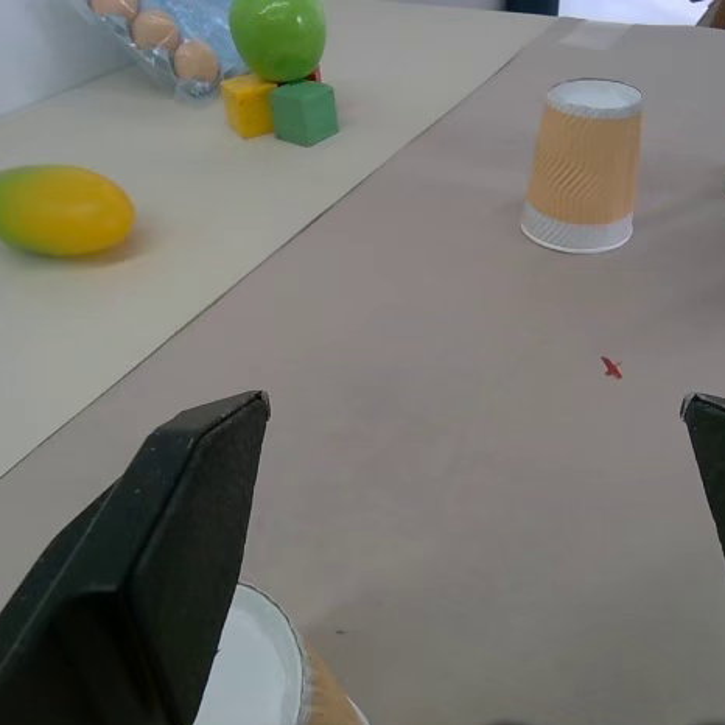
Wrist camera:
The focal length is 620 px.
**Looking from the camera, on which side of the yellow-green mango would you fail to find the cup, left or right?
(1) left (2) right**
1

**From the camera's viewpoint, would 'go right of the yellow-green mango' be a good hint for finding the cup?
(1) yes (2) no**
1

